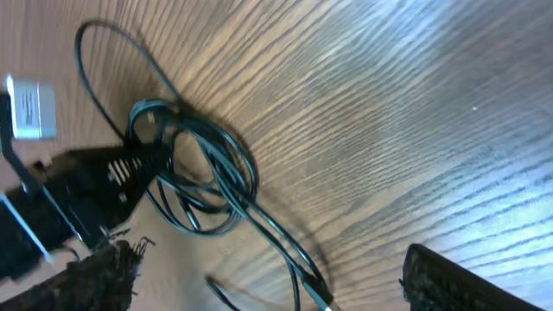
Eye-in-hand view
[request] lateral/vertical alignment correction for the silver-tipped plug at (319, 296)
Use cm. Reply in plain English.
[reply] Move the gripper 3.9 centimeters to the right and 14.5 centimeters down.
[request] Give me the range from the camera to the coil at (200, 176). Use cm. Reply in plain English.
[reply] Roughly 28.3 centimeters from the viewpoint.
[request] Is the coil at (200, 176) positioned to the left or right of the gripper in this frame? Reply in plain English.
[reply] From what I can see, left.
[request] How far past the fingertips, in the pointing direction, is the silver-tipped plug at (319, 296) (cm)? Reply in plain English.
[reply] 10.0 centimeters along the approach axis.
